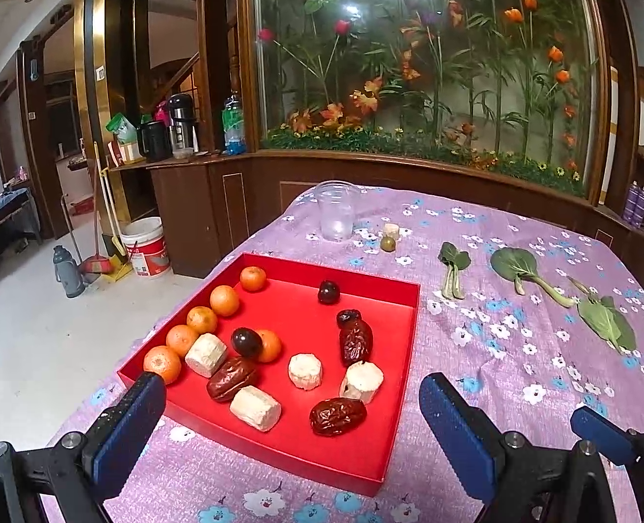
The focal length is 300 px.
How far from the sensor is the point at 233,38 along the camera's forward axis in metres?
1.33

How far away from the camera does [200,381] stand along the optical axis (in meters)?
0.25

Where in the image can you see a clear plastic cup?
(334,211)

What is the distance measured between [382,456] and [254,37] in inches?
65.59

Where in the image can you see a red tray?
(407, 327)

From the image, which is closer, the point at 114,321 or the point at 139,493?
the point at 139,493

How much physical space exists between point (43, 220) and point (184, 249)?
2.51 m

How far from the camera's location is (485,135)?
47.17 inches

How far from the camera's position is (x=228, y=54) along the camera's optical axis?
1368 mm

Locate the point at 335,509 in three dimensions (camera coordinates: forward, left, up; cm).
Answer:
(15.4, -1.4, -16.7)

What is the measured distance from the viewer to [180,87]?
5.314ft

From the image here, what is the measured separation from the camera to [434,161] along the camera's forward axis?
1.28 m

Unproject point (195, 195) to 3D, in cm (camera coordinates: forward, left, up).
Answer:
(147.6, 66.5, 36.4)

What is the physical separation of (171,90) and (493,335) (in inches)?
84.89

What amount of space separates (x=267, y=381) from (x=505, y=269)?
0.40 m

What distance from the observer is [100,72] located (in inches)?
50.30

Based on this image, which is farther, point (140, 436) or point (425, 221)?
point (425, 221)

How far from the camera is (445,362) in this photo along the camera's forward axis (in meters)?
0.28

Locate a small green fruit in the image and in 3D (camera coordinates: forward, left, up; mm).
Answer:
[387, 243], at (471, -103, 30)

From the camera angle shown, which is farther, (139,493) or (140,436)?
(139,493)
